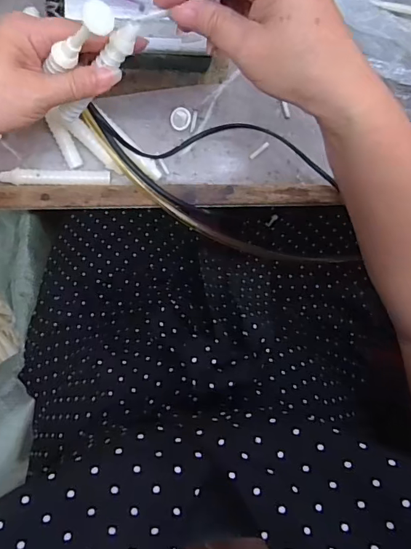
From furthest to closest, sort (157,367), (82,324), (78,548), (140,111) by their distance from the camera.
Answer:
(82,324) → (140,111) → (157,367) → (78,548)

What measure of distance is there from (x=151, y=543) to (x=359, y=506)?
0.097 meters

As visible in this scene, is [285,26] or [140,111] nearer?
[285,26]

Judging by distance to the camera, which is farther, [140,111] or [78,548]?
[140,111]

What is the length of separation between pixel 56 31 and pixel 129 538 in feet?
0.909

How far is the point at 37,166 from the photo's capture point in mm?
390

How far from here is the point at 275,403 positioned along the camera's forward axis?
0.344 meters

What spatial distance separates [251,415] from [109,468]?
0.080m

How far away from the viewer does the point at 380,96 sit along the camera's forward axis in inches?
9.93

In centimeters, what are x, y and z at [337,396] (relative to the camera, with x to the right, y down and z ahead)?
(10.8, 9.9, 39.2)

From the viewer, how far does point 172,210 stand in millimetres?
397

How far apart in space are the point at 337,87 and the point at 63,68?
0.166 meters

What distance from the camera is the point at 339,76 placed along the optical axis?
241mm

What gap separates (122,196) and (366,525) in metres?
0.285

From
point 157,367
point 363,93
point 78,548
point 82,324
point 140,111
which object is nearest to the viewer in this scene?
point 78,548

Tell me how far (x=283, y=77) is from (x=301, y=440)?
191mm

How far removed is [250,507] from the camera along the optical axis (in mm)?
215

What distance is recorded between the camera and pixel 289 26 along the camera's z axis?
0.226m

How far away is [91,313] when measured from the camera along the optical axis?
0.462 meters

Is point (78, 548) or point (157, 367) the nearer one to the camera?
point (78, 548)

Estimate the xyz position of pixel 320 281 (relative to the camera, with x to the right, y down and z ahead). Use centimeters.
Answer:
(12.8, 0.5, 52.1)

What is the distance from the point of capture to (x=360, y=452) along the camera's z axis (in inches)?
8.99

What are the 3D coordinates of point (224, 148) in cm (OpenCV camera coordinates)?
(1.7, -12.1, 41.5)
